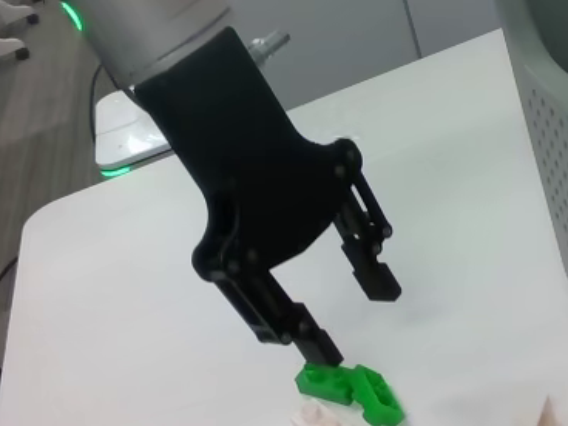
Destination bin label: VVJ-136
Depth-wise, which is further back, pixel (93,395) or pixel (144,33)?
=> Pixel (93,395)
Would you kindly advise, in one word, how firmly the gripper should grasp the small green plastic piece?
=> Gently
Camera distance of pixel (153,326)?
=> 563 millimetres
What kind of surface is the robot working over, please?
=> A white tabletop
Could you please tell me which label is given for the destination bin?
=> VVJ-136
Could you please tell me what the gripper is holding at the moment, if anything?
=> Nothing, its jaws are open
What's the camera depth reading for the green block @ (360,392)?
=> 442 millimetres
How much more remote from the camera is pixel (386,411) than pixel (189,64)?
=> 89 millimetres
